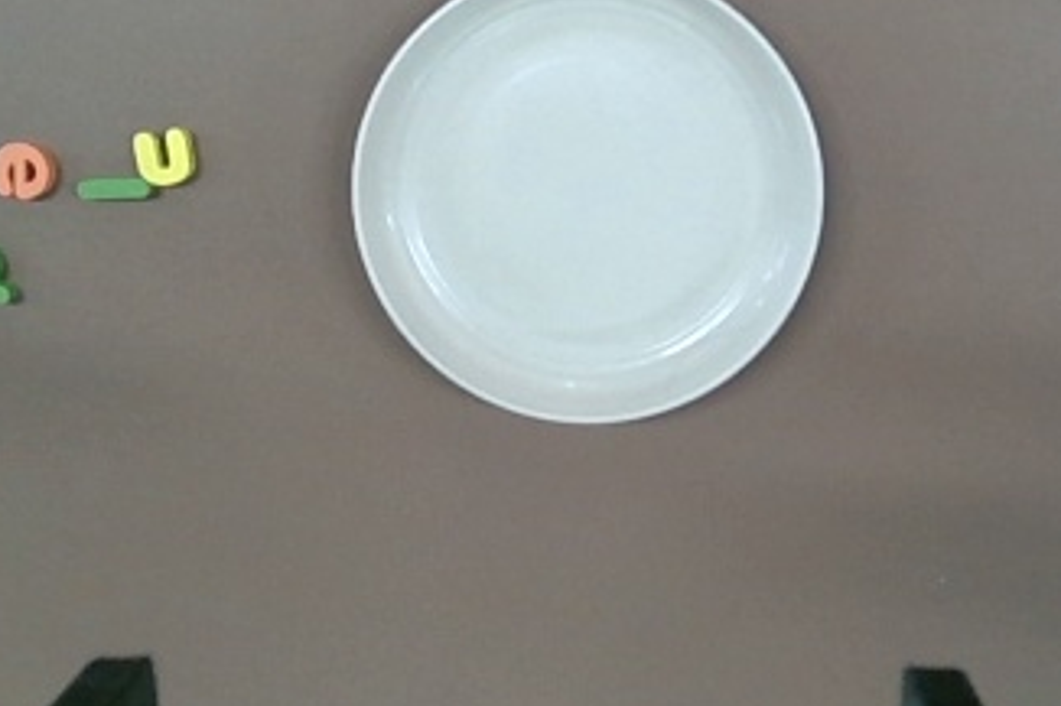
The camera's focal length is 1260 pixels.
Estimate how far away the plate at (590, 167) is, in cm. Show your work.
Actual size ≈ 19.9 cm
Opposite edges: (353, 190), (821, 190)
Size in the image = 821 - 353 = 468 px
Depth = focal length × actual size / size in the image = 1260 × 19.9 / 468 = 53.6 cm
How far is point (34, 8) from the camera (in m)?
0.548
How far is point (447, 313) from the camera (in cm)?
56.0
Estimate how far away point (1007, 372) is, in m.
0.569
